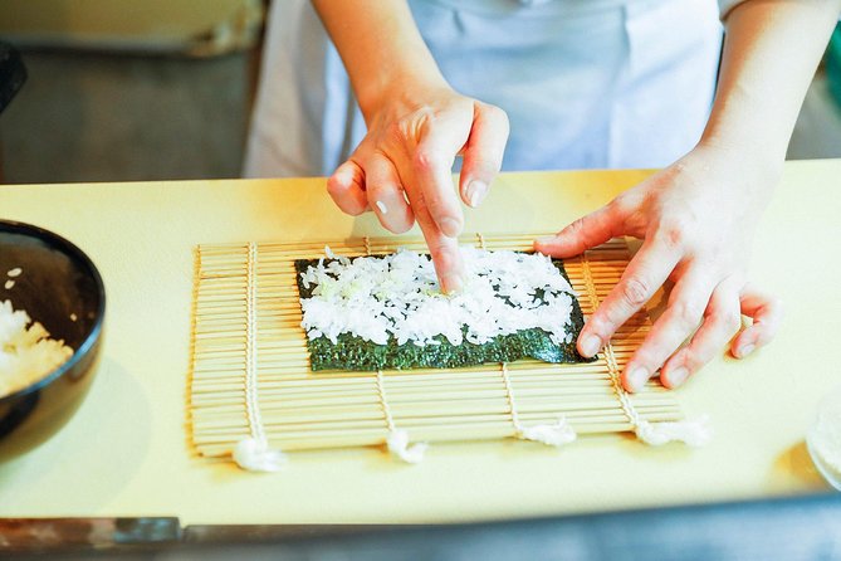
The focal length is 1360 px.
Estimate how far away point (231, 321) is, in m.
0.790
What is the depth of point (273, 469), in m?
0.715
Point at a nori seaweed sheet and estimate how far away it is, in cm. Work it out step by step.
Position in the image: (444, 351)
Opposite edges: (308, 344), (595, 359)
Size in the image = sqrt((595 - 308)^2 + (359 - 344)^2) = 287 px
Actual size ≈ 16.3 cm
Depth = focal length * actual size / size in the image = 1360 * 16.3 / 287 = 77.2 cm
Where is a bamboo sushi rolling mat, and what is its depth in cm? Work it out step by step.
Position in the image: (385, 400)
Opposite edges: (192, 351), (671, 393)
Size in the image = sqrt((671 - 192)^2 + (393 - 351)^2) = 481 px
Actual size ≈ 26.8 cm
Depth = focal length * actual size / size in the image = 1360 * 26.8 / 481 = 75.8 cm
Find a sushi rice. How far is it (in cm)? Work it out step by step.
Position in the image: (429, 310)
Opposite edges: (301, 302), (572, 297)
Size in the image = sqrt((572 - 301)^2 + (302 - 297)^2) = 271 px
Actual size ≈ 16.1 cm
Depth = focal length * actual size / size in the image = 1360 * 16.1 / 271 = 80.8 cm
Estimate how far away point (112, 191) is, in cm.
88.6
